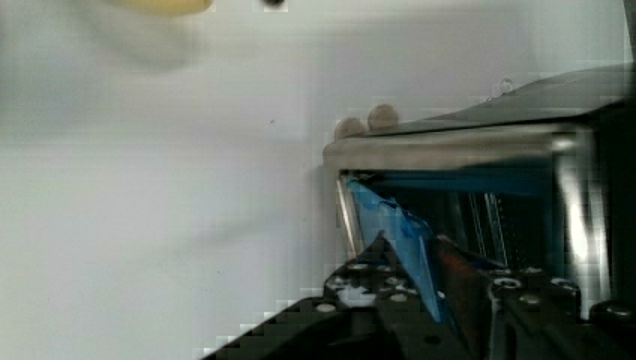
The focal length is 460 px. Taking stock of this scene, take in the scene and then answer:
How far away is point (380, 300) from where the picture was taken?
0.11 metres

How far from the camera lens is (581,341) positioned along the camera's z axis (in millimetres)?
88

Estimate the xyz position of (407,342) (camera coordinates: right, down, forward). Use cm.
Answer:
(1.5, 3.1, 8.5)

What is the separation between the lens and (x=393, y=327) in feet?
0.30

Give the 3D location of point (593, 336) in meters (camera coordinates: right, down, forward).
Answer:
(0.052, 0.031, 0.089)

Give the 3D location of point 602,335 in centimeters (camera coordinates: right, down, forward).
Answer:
(5.4, 3.1, 9.0)

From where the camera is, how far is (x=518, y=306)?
118 millimetres

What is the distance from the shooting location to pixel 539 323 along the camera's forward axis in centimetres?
10.8

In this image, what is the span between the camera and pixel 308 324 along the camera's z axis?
101 millimetres

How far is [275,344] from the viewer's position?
93 mm

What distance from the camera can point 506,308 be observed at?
123mm

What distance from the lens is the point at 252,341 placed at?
94 millimetres
